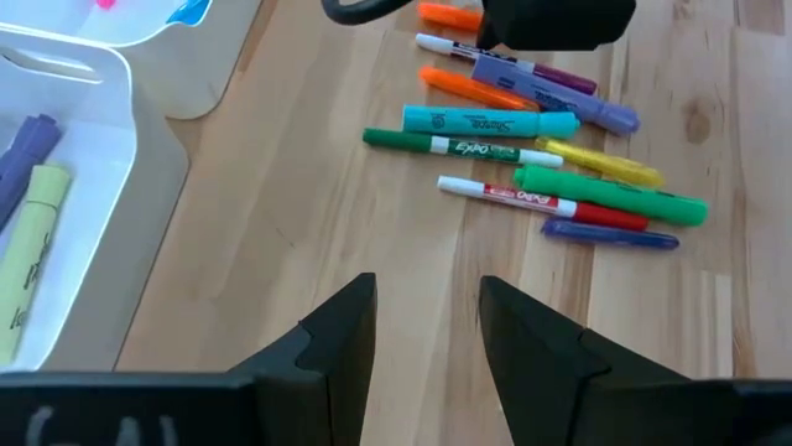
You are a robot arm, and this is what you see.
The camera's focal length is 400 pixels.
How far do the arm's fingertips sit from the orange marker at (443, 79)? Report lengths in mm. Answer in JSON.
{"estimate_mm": 221}

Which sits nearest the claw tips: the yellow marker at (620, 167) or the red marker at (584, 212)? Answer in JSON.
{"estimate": "red marker"}

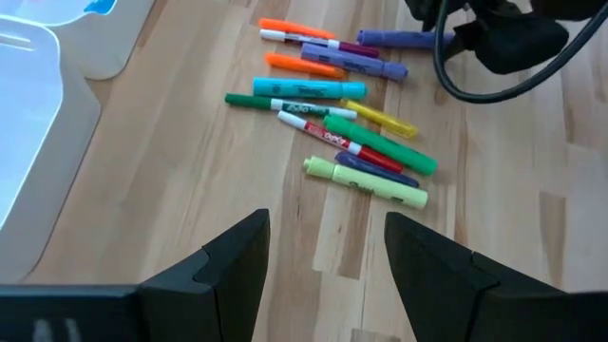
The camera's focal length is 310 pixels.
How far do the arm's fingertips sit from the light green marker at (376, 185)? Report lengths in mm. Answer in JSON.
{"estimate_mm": 195}

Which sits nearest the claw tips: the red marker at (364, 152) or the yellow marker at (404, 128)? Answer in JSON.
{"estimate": "red marker"}

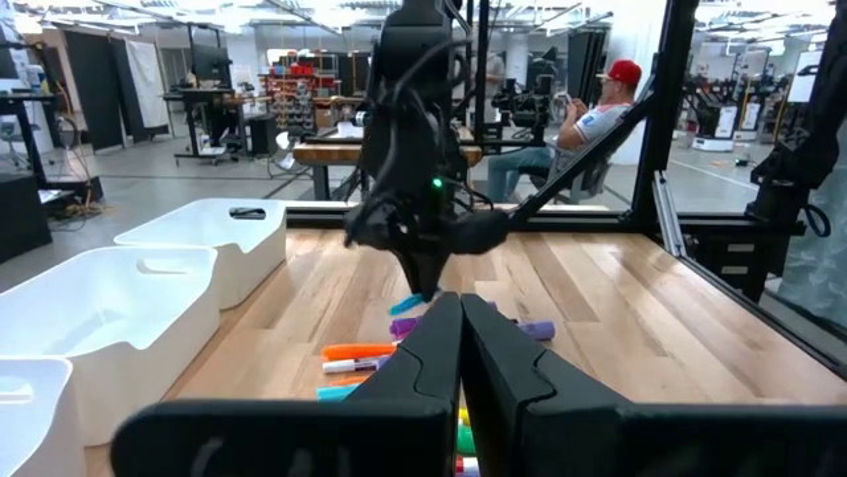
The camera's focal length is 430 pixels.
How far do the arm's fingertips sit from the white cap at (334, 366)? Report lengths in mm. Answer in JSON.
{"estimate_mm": 311}

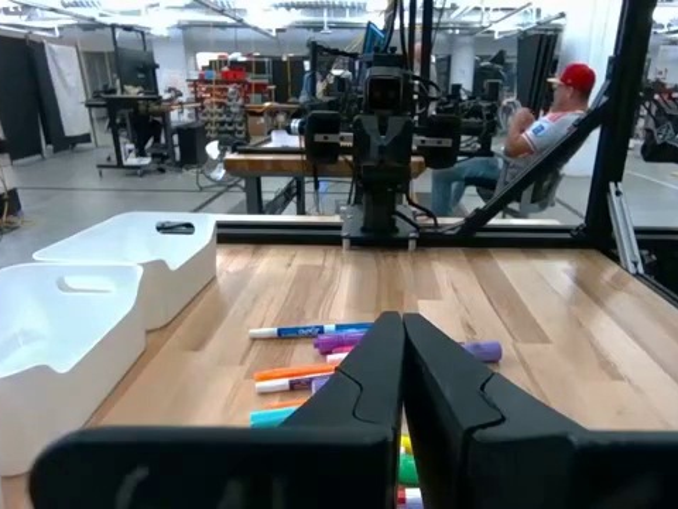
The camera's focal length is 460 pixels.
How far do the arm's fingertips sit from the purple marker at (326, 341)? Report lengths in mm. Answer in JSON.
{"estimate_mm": 354}

